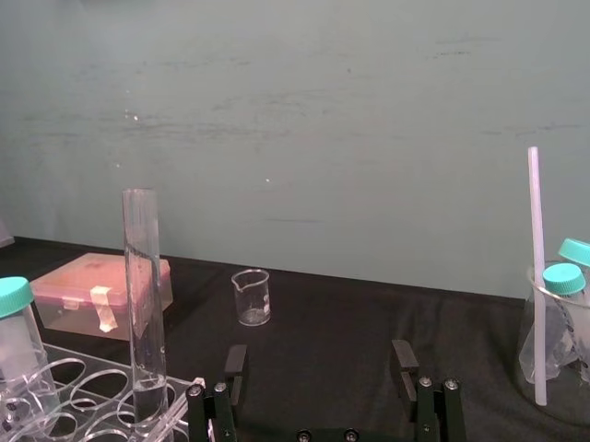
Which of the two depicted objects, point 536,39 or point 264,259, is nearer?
point 536,39

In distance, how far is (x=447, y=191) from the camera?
2.203 feet

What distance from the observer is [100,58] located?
32.12 inches

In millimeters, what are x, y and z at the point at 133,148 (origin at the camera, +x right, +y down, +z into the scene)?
(-400, -189, 874)

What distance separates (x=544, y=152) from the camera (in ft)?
1.971

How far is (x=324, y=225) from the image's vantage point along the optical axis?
779mm

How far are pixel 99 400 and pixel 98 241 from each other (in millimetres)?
846

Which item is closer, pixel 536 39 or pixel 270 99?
pixel 536 39

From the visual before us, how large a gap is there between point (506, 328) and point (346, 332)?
160 millimetres

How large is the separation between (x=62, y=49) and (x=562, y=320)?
106.0cm

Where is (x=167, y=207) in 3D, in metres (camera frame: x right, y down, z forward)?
(-0.328, -0.048, 0.905)

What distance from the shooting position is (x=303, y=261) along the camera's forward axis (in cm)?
82.9

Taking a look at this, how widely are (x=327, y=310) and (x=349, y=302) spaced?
31mm

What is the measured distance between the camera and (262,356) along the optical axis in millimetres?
341

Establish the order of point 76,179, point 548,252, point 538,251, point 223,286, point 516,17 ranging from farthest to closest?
point 76,179 → point 548,252 → point 516,17 → point 223,286 → point 538,251

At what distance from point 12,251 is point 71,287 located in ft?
1.178

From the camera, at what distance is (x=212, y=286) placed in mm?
472

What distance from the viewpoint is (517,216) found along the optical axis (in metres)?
0.646

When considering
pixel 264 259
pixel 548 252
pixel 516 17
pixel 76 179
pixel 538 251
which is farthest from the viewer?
pixel 76 179

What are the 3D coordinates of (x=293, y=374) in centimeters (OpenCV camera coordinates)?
(-0.4, 13.0, 31.8)

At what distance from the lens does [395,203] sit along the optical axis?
0.711 meters

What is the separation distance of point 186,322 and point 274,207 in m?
0.438
